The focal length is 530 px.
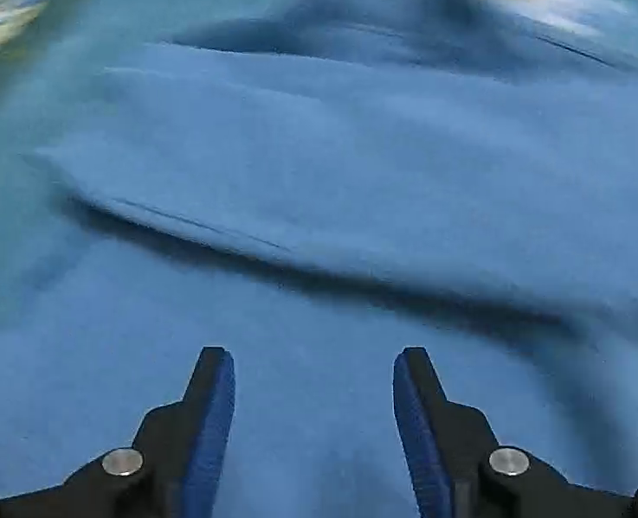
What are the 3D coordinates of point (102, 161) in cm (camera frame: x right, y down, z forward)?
(-11.0, -4.9, 25.1)

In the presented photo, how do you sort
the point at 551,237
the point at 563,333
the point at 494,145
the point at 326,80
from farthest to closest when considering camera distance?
the point at 326,80, the point at 494,145, the point at 551,237, the point at 563,333

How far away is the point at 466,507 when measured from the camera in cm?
7.3

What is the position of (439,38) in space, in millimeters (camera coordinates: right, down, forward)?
(69, -124, 275)

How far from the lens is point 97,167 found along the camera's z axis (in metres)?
0.25

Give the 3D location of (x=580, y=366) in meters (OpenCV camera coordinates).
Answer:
(0.092, 0.039, 0.168)

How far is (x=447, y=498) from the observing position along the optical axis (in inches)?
2.96

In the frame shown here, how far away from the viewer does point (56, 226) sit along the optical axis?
0.26 metres

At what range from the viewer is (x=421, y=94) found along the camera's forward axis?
250mm

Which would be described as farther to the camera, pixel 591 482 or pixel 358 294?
pixel 358 294

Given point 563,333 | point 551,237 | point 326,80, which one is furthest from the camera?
point 326,80

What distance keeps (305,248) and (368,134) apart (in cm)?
6.6

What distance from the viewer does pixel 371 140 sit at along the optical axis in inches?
9.43

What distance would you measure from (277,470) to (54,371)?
0.360 feet

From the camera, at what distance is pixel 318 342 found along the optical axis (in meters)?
0.19

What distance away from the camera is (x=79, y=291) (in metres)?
0.23

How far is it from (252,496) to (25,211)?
0.20m

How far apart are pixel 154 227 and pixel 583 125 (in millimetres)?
207

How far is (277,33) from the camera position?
0.944 feet

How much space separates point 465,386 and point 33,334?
18.7 centimetres

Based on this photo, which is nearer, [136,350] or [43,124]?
[136,350]

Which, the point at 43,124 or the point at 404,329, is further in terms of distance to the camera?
the point at 43,124

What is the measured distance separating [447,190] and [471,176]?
1.3cm
